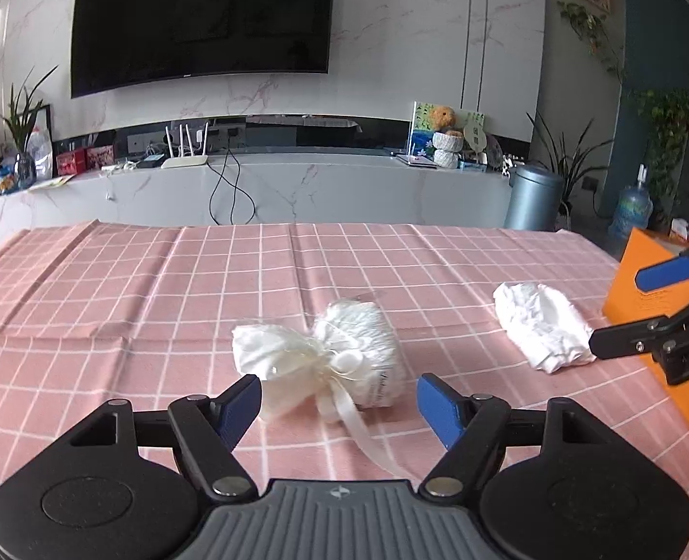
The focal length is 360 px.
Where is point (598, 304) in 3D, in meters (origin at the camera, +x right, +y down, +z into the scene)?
(0.335, 0.028, 0.390)

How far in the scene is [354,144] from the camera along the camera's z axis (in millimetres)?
1663

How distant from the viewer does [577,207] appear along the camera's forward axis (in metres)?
2.014

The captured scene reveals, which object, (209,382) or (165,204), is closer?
(209,382)

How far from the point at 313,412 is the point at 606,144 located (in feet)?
8.455

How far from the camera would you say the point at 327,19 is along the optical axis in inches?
49.07

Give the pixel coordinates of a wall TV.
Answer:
(197, 24)

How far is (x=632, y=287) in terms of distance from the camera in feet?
1.012

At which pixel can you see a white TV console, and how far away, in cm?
(289, 189), 146.1 cm

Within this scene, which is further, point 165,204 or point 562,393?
point 165,204

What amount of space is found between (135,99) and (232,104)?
0.497 metres

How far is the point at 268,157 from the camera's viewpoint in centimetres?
147.9

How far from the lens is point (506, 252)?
1.641 ft

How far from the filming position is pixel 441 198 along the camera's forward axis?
5.189 ft

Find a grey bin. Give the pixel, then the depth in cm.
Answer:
(534, 204), 143.2 cm

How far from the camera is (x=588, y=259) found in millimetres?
523

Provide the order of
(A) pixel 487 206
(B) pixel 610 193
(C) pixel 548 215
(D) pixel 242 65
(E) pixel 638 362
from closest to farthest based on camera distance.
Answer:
(E) pixel 638 362 < (D) pixel 242 65 < (C) pixel 548 215 < (A) pixel 487 206 < (B) pixel 610 193

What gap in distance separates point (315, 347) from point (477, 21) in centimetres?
192.5

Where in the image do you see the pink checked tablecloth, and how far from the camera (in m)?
[144,286], 0.353 m

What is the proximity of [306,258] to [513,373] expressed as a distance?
26.8 cm

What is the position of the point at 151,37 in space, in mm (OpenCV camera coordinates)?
(-832, -1074, 1140)
